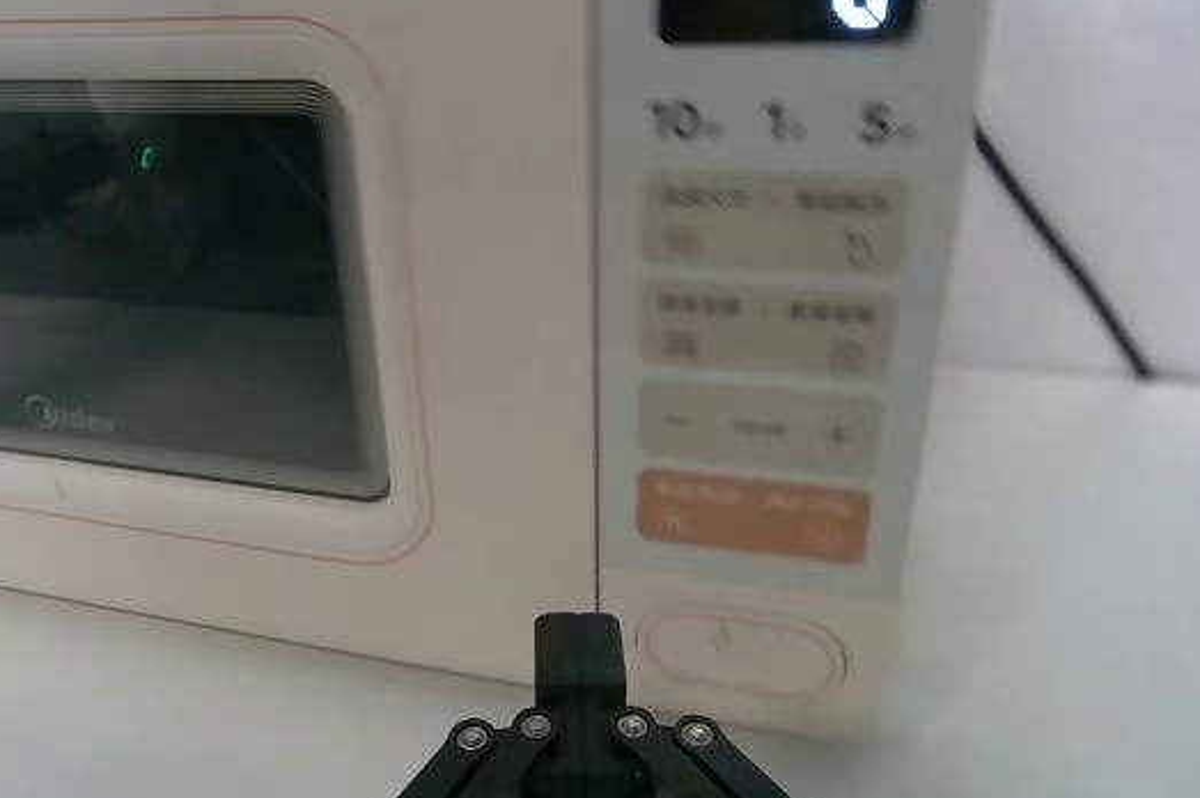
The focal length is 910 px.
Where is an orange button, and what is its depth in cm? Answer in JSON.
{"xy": [751, 519], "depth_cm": 23.7}
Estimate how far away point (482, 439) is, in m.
0.25
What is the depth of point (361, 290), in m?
0.24
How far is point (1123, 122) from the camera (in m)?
0.44
